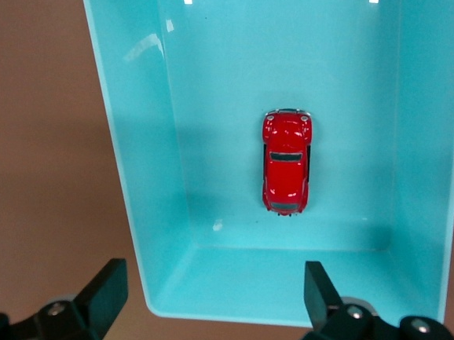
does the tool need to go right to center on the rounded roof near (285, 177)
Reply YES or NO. YES
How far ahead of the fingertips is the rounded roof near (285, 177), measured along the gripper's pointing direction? 122 mm
